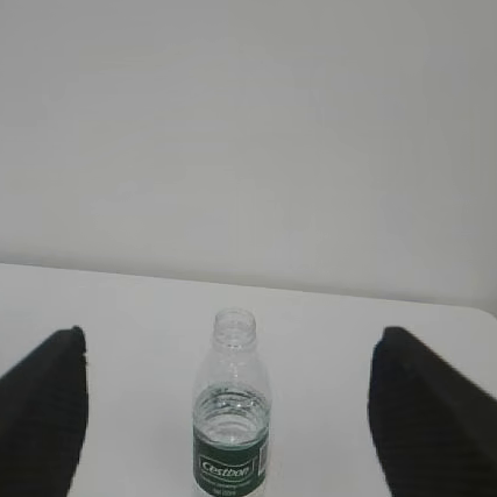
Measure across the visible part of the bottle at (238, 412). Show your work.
Actual size ≈ 5.9 cm
Opposite edges: (191, 412), (270, 412)
Size in the image = 270 - 191 = 79 px
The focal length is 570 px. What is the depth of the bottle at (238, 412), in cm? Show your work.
Distance from the camera = focal length · actual size / size in the image = 570 · 5.9 / 79 = 42.6 cm
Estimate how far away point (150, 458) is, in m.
0.508
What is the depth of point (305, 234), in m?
0.707
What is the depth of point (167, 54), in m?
0.620
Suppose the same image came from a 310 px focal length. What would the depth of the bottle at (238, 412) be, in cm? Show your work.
Distance from the camera = focal length · actual size / size in the image = 310 · 5.9 / 79 = 23.2 cm
